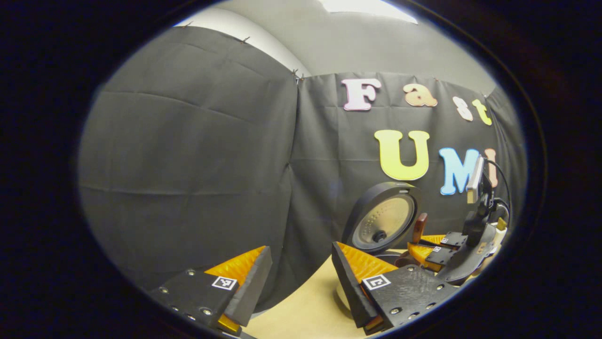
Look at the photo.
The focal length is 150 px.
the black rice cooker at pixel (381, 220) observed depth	367 millimetres
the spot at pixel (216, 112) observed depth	553 millimetres
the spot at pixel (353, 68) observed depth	2041 millimetres
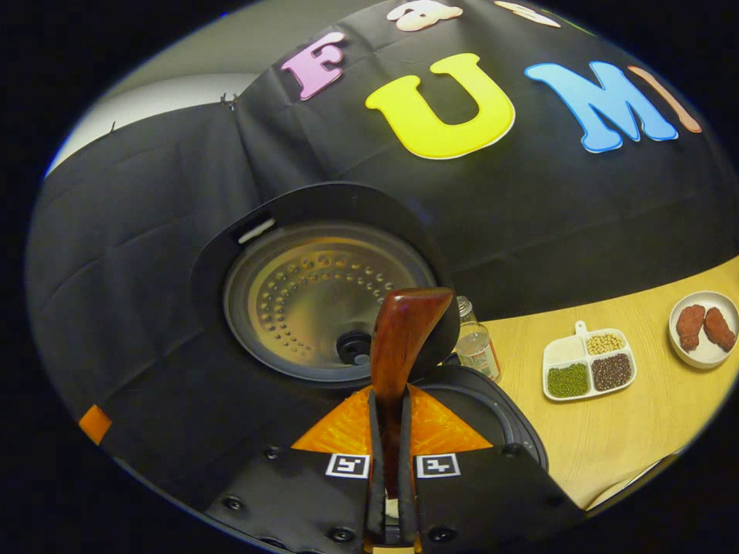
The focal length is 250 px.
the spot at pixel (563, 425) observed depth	198 millimetres
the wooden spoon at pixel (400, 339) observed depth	100 millimetres
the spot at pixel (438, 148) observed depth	494 millimetres
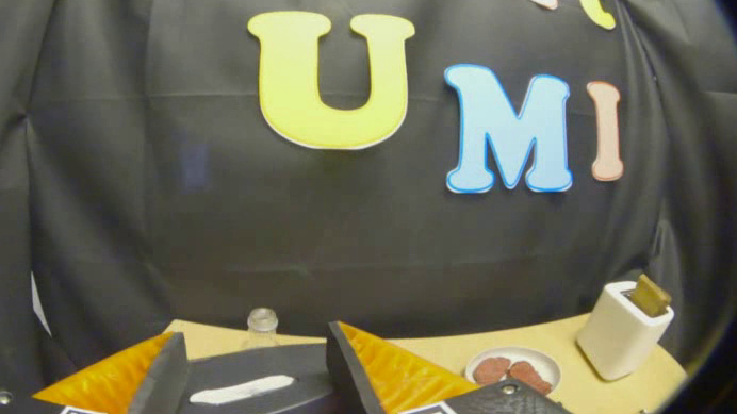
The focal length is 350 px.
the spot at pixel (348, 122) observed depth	641 millimetres
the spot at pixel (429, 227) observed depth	701 millimetres
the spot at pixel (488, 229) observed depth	733 millimetres
